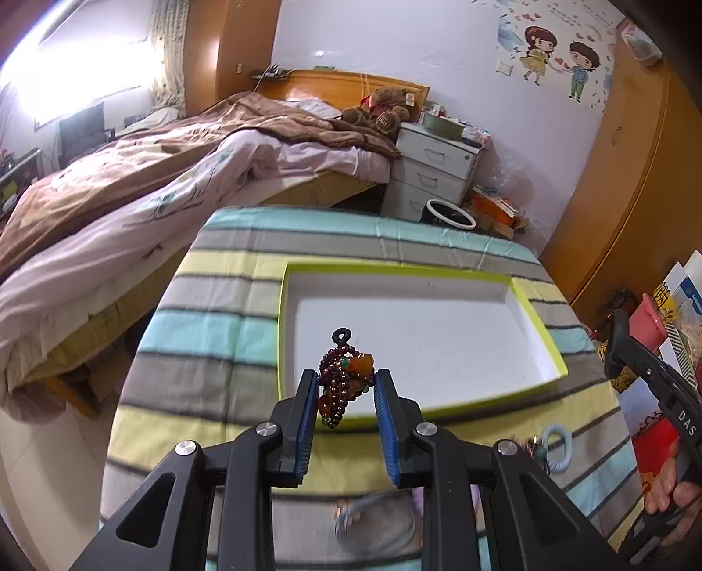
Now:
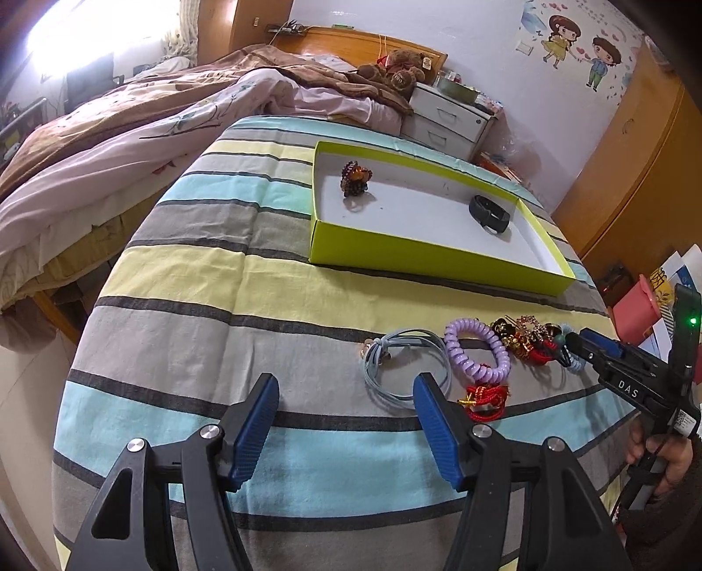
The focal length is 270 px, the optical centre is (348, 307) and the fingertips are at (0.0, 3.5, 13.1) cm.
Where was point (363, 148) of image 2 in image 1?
[336, 265]
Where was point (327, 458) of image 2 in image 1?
out of view
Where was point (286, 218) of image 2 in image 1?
[259, 375]
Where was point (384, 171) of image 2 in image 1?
[361, 284]
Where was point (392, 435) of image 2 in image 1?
[362, 570]
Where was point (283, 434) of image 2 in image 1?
out of view
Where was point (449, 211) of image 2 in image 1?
[433, 314]
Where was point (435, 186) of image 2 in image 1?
[418, 287]
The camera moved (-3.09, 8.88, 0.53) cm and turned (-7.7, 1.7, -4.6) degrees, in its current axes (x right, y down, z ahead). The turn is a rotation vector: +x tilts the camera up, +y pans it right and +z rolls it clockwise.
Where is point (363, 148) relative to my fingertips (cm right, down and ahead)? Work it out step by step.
Match in image 1: (336, 265)
Lens distortion: too large to triangulate
Depth by eye ≈ 24.9 cm
Right of the camera ≈ 1.7 cm
Down from the camera ≈ -16.7 cm
Offset = (right, down, depth) − fingertips = (1.7, -16.7, 24.9) − (0.0, 3.5, 13.1) = (1.7, -20.2, 11.8) cm
Between the fingers? no
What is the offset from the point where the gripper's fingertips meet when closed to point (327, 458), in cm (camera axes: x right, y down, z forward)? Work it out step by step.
Match in image 1: out of view, so can't triangulate
Depth by eye ≈ 11.1 cm
Right of the camera ≈ -0.9 cm
Down from the camera ≈ 7.0 cm
Offset = (right, down, depth) − fingertips = (-0.9, 7.0, 11.1) − (0.0, 3.5, 13.1) = (-0.9, 3.5, -2.0) cm
Between the fingers? no
